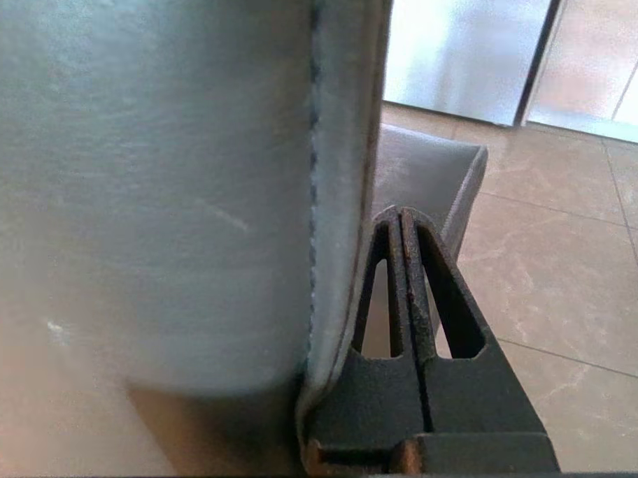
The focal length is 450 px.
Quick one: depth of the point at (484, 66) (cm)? 165.4 cm.
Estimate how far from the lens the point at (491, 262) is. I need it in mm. 1065 mm.
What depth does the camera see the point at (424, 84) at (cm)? 177.1 cm.
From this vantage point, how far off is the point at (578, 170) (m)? 1.375 m.
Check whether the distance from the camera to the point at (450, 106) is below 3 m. Yes.
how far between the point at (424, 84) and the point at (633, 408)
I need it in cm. 137.7 cm.
